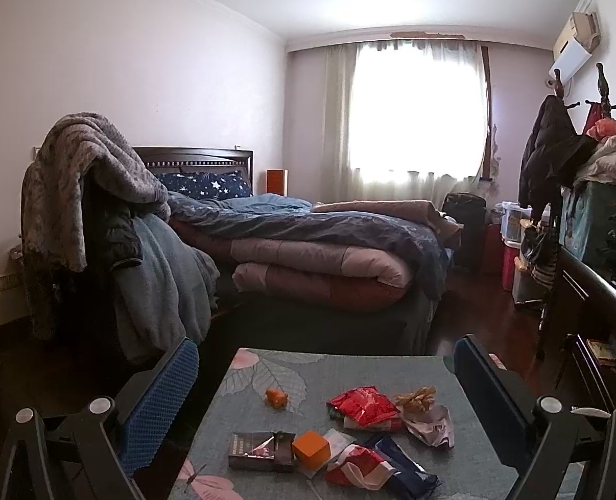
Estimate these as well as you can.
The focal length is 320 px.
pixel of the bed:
[329, 245]
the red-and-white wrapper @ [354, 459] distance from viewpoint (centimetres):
32
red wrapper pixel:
[365, 407]
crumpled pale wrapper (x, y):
[428, 422]
